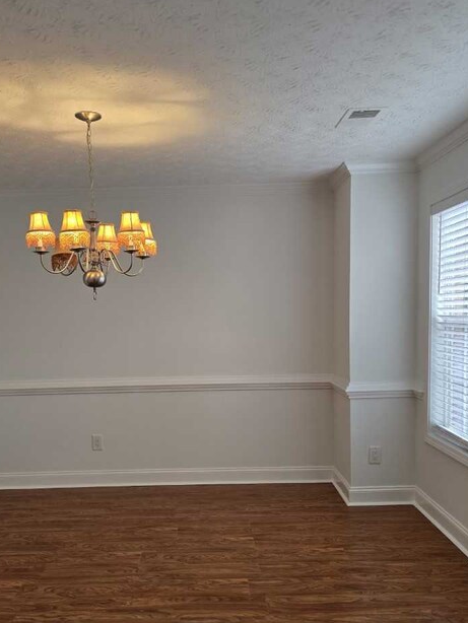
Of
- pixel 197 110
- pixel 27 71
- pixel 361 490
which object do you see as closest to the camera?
pixel 27 71

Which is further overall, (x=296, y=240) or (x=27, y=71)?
(x=296, y=240)

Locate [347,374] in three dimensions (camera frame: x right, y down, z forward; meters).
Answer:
(0.88, 0.50, 3.92)

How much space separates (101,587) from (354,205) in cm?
312

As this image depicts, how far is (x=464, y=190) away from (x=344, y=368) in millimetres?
1522

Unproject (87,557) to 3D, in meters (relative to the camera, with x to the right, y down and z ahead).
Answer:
(-0.92, 1.54, 2.95)

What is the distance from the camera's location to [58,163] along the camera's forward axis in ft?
11.6

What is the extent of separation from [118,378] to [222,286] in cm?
122

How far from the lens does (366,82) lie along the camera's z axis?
251 centimetres

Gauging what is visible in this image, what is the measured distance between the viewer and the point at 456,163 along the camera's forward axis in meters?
3.31

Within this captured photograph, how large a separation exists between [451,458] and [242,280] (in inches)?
83.5

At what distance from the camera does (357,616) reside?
7.81 ft

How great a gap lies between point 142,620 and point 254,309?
8.64ft

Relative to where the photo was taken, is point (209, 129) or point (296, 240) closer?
point (209, 129)

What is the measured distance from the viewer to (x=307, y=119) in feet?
9.61

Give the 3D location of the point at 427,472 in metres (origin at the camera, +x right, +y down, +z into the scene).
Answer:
(1.42, 1.19, 3.66)

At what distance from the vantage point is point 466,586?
2.66 m

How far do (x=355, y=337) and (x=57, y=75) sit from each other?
2.67 meters

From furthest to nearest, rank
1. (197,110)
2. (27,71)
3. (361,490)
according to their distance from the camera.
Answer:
(361,490)
(197,110)
(27,71)

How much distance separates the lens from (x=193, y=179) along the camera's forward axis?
4.12 meters

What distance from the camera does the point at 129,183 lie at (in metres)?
4.15

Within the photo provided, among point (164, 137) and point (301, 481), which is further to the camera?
point (301, 481)

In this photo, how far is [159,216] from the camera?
14.3ft
